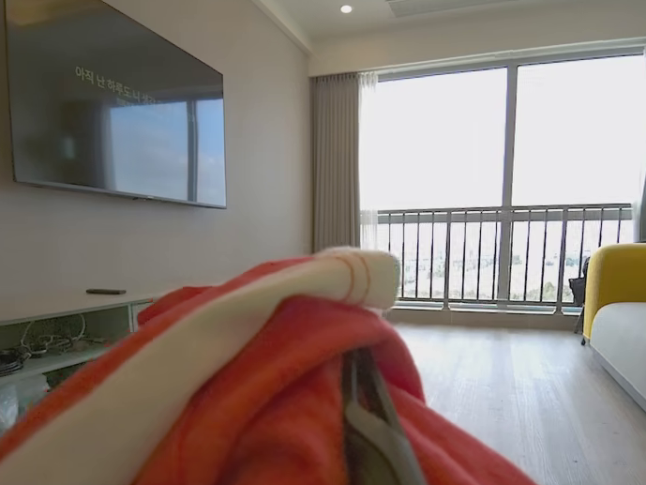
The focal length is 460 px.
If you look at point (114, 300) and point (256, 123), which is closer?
point (114, 300)

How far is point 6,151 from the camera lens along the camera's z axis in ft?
4.692

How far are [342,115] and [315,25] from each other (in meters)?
0.640

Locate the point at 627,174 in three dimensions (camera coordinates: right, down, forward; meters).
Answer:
(1.963, -0.439, 2.949)

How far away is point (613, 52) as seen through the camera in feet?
9.684

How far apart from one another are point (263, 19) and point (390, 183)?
140.1 cm

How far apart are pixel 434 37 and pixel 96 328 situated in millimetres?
2827

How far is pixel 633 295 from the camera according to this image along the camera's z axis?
2182mm

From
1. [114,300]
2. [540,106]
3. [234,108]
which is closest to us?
[114,300]

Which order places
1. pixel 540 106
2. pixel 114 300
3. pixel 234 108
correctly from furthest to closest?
pixel 540 106
pixel 234 108
pixel 114 300

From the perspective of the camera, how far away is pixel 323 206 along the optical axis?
11.197 ft

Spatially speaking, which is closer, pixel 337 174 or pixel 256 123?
pixel 256 123

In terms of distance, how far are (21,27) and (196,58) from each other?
0.863 metres

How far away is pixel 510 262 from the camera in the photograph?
10.545ft

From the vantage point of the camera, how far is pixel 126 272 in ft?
6.058

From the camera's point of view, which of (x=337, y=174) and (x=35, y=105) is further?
(x=337, y=174)

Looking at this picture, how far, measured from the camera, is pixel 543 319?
2983mm

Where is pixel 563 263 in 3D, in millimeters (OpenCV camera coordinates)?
(1628, 143, 3086)

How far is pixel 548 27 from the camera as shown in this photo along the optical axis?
9.672ft

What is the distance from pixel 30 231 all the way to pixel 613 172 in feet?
10.567

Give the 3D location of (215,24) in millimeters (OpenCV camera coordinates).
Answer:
(-544, -1100, 2438)

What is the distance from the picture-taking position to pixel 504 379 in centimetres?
199.5

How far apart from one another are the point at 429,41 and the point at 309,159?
1.141 meters
